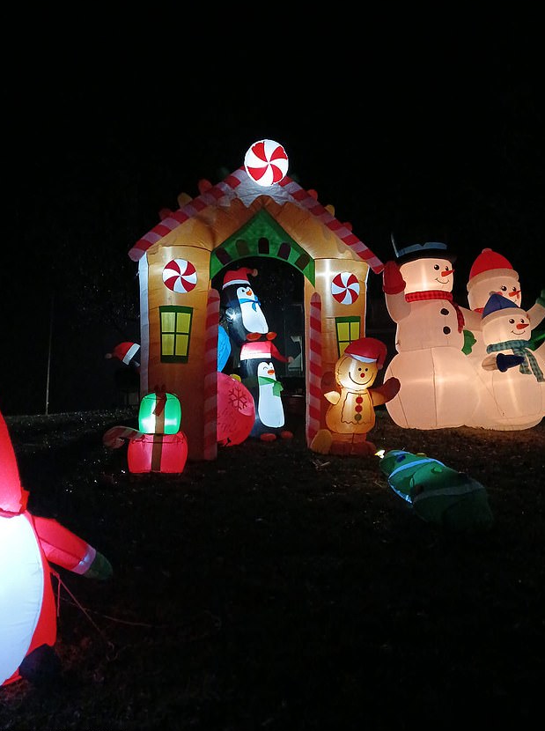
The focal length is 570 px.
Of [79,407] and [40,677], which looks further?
[79,407]

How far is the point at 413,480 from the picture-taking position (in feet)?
17.0

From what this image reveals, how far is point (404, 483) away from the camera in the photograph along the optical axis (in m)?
5.32

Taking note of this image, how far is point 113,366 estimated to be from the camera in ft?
68.2

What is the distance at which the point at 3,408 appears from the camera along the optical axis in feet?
61.6

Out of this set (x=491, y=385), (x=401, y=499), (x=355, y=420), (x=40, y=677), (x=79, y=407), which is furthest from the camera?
(x=79, y=407)

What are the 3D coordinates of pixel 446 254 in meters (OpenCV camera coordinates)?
(3.04, -1.93, 10.00)

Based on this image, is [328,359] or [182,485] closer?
[182,485]

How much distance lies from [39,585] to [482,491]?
3.47 m

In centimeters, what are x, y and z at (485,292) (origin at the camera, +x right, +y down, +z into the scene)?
(385, -131, 1036)

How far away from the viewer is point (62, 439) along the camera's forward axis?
375 inches

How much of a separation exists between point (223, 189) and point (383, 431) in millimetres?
4818

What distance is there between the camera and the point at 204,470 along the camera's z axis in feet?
23.7

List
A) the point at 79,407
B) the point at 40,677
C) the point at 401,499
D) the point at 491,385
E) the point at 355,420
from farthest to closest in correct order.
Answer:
the point at 79,407 > the point at 491,385 > the point at 355,420 > the point at 401,499 > the point at 40,677

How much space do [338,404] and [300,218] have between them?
2.95 m

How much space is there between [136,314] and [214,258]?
9.63m

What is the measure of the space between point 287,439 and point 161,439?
3.17 m

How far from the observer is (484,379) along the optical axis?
32.2 feet

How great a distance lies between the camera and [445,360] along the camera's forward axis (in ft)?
31.1

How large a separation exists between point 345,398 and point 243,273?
12.4ft

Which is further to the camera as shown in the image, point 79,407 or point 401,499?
point 79,407

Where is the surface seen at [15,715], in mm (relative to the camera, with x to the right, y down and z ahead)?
(-1091, 1485, 2421)

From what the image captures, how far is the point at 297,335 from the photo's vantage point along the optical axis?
24.9m
